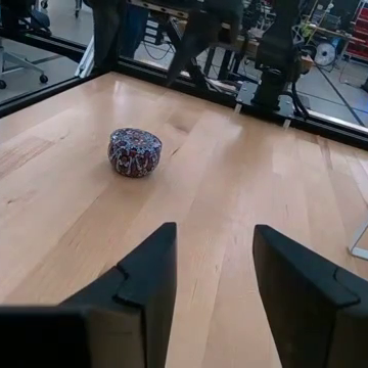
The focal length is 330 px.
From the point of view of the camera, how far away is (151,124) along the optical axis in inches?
21.17

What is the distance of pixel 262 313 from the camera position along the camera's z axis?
0.27 meters

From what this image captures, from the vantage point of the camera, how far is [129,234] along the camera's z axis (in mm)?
308

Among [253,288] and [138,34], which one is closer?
[253,288]

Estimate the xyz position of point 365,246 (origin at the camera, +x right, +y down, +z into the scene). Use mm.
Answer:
(211, 72, 384)

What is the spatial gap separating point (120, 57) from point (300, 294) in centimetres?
75.3

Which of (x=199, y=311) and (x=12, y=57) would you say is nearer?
(x=199, y=311)

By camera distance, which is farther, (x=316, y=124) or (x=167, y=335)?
(x=316, y=124)

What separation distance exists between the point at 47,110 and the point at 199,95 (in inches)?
13.33

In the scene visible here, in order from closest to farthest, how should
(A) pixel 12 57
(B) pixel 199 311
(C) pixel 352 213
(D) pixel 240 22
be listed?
(B) pixel 199 311 → (D) pixel 240 22 → (C) pixel 352 213 → (A) pixel 12 57

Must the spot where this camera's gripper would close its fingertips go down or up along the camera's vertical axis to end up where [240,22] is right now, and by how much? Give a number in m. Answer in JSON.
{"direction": "up", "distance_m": 0.189}

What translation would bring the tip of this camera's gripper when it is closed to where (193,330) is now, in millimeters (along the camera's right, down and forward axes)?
(-5, 87, 130)

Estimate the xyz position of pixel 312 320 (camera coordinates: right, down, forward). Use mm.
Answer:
(26, 28, 67)

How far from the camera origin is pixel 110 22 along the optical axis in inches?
13.94

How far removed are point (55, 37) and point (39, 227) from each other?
627 mm

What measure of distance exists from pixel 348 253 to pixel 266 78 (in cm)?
43.4

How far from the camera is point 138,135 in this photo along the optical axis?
39.7 cm

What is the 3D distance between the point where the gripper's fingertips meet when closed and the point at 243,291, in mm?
191

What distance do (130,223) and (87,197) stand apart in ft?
0.18

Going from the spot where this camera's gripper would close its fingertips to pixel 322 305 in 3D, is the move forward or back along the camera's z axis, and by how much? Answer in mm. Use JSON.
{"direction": "back", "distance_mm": 46}

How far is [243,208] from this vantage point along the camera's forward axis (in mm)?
393

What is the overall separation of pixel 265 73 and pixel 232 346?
57.3cm

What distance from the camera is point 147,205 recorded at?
1.159 feet

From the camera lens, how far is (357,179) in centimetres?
54.6

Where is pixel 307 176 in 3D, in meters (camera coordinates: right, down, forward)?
(0.189, -0.012, 0.508)

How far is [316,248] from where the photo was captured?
0.36 m

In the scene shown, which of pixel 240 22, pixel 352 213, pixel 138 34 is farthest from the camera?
pixel 138 34
